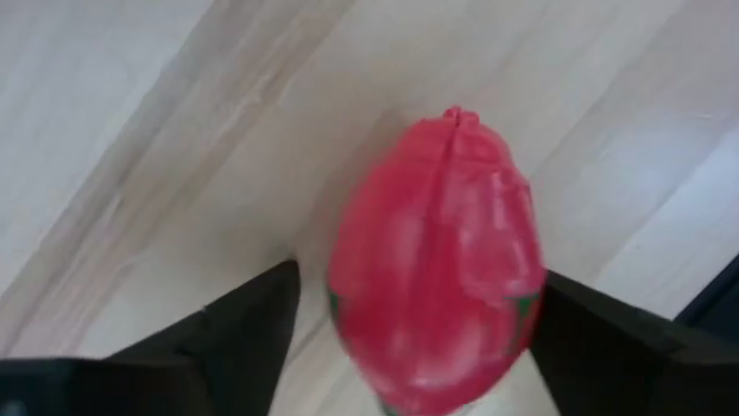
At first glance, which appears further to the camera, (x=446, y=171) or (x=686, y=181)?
(x=686, y=181)

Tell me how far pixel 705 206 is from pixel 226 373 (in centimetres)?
15.0

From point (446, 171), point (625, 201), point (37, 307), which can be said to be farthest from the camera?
point (625, 201)

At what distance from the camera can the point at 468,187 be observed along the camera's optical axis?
0.241 feet

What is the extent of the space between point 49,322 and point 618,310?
0.130m

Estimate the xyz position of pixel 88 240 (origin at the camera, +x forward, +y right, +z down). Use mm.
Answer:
(92, -68, 8)

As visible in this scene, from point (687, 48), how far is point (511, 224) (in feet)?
0.278

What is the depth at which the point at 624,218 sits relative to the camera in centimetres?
12.0

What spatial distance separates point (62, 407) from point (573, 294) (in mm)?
85

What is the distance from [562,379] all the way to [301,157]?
0.256 feet

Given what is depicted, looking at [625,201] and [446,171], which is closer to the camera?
[446,171]

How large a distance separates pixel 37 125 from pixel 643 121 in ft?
0.509

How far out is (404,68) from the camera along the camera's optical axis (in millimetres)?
95

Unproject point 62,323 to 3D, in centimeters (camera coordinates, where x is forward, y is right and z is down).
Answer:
(9.6, -7.8, 2.9)

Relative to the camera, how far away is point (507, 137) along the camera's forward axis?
10.5cm

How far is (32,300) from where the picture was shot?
94mm

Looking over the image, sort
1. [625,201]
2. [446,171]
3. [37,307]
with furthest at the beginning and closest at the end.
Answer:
[625,201] > [37,307] > [446,171]

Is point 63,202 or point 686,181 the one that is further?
point 686,181

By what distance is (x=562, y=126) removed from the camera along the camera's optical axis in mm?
107

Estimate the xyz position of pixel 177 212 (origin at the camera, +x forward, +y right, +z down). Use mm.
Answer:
(94, -47, 1)

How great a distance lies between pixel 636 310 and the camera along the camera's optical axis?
73 millimetres

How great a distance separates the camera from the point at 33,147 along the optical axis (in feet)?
0.278

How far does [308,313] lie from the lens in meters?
0.108
